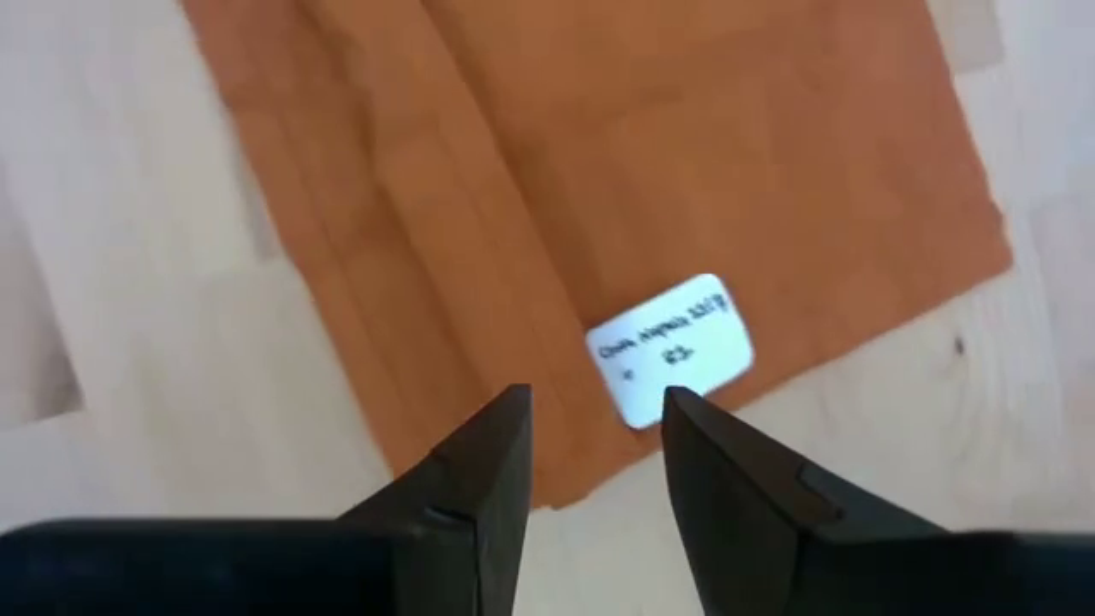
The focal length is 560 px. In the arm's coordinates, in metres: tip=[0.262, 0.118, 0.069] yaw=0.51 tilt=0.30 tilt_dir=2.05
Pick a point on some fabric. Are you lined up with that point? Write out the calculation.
Fabric: pixel (531, 156)
Going straight down, the gripper lands at: (578, 351)
Offset right in the image ≈ -0.015 m
Offset up in the image ≈ 0.065 m
Image right, in the arm's axes = (cos(yaw), sin(yaw)) = (cos(0.51), sin(0.51)) = (0.873, 0.488)
Image up, in the arm's axes = (-sin(yaw), cos(yaw)) = (-0.488, 0.873)
Move = offset right × image right + offset up × image up = -0.015 × (0.873, 0.488) + 0.065 × (-0.488, 0.873) = (-0.045, 0.049) m
Goal = tip + move = (0.262, 0.118) + (-0.045, 0.049) = (0.217, 0.167) m
Length of the move = √((-0.045)² + 0.049²) = 0.067 m
Lined up (within 0.02 m)? 0.067 ≥ 0.02, so no
